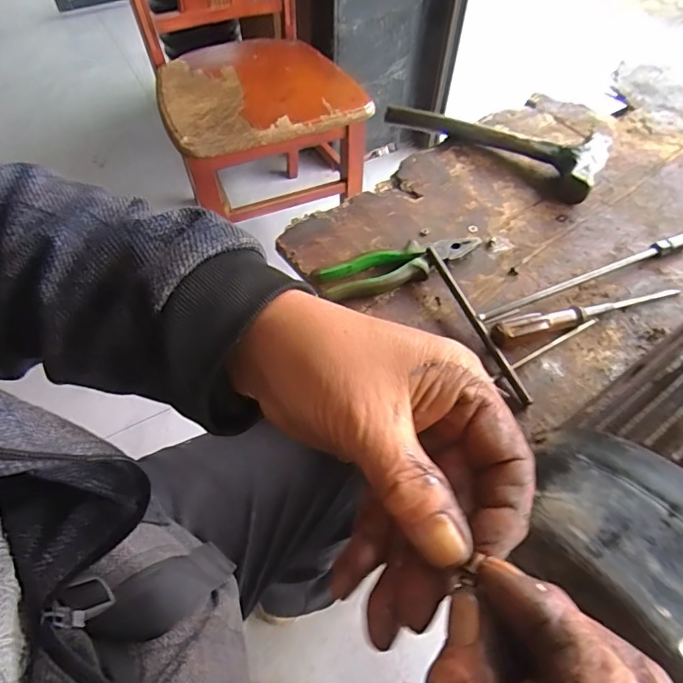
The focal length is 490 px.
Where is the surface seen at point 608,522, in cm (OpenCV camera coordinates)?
(12.7, 8.6, 23.4)

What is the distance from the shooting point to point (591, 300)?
545 millimetres

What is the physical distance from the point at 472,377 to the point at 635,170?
0.616 metres

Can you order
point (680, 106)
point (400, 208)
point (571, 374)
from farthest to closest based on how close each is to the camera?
1. point (680, 106)
2. point (400, 208)
3. point (571, 374)

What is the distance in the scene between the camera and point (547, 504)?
0.254 meters

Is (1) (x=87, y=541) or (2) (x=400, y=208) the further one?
(2) (x=400, y=208)

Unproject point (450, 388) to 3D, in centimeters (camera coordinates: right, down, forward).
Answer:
(4.5, 1.9, 20.2)

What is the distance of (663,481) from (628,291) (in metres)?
0.365

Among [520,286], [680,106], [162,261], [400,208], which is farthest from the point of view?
[680,106]

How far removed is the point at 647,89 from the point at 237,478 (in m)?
0.809

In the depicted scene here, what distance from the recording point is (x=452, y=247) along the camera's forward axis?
558mm

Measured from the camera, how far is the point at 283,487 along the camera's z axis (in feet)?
1.642

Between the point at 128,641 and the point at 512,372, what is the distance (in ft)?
1.241

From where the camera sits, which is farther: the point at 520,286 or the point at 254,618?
the point at 254,618

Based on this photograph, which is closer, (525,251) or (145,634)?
(145,634)

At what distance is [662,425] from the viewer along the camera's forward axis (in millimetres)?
271

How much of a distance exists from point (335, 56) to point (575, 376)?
118.5 cm

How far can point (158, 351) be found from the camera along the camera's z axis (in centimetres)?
23.4

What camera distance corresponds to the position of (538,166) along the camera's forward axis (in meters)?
0.651

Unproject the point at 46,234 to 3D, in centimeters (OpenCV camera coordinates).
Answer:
(-15.1, -5.5, 25.2)

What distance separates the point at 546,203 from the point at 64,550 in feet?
2.008

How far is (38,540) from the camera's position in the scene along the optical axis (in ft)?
0.824

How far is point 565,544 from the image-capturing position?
23.3cm
